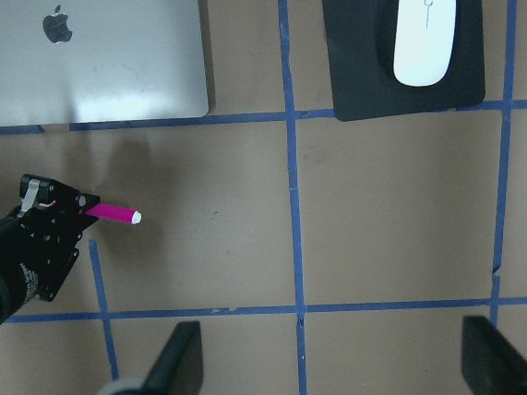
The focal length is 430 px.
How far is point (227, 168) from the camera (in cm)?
49.4
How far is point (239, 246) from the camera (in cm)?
51.6
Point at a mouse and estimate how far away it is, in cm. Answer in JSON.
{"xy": [425, 23], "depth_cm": 43.3}
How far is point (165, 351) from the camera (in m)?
0.125
